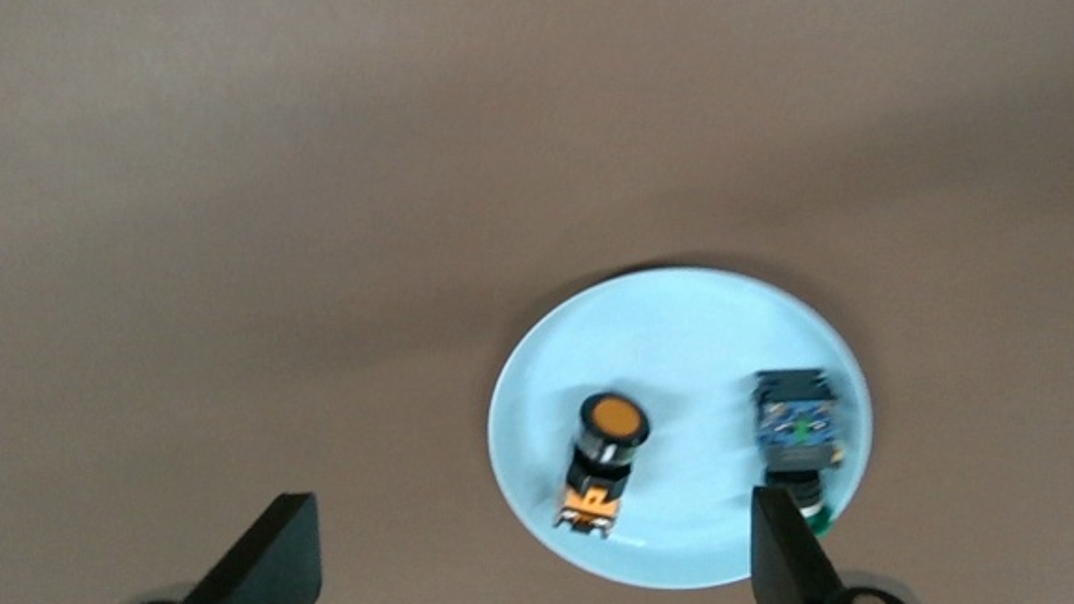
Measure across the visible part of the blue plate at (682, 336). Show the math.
Physical span ≈ 18.2 cm
Edge pixels: (525, 526), (827, 325)
Apparent span = √((827 − 525)² + (526 − 325)²) = 363 px
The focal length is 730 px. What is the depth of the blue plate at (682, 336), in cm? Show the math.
Depth = focal length × physical span ÷ apparent span = 730 × 18.2 ÷ 363 = 36.6 cm
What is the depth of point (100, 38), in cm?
32.0
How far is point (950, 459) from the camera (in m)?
0.37
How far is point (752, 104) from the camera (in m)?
0.32
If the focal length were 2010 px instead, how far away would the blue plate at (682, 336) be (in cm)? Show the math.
Depth = focal length × physical span ÷ apparent span = 2010 × 18.2 ÷ 363 = 100.8 cm
